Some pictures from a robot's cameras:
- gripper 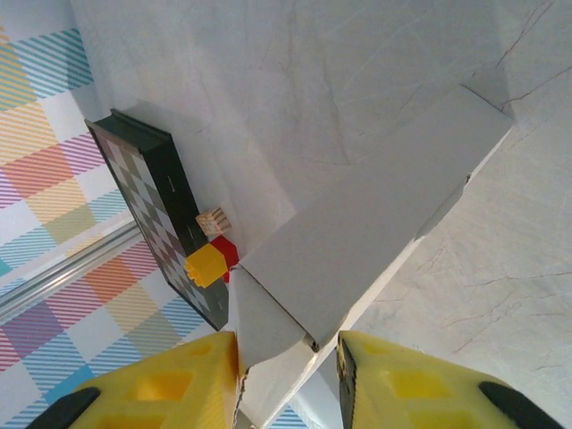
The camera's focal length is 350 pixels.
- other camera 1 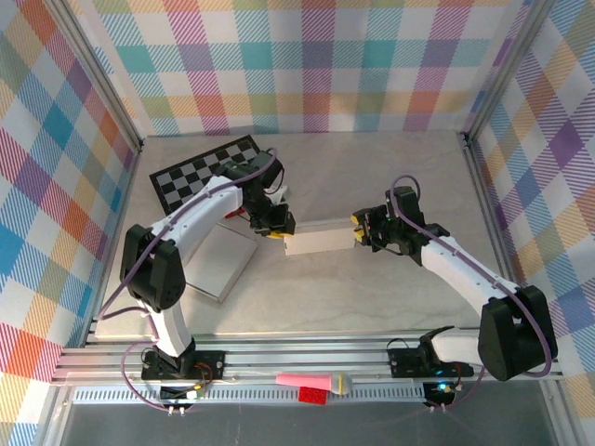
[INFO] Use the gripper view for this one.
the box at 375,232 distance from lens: 100mm.
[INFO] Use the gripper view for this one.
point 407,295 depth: 252mm.
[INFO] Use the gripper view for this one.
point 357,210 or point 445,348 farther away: Point 445,348.
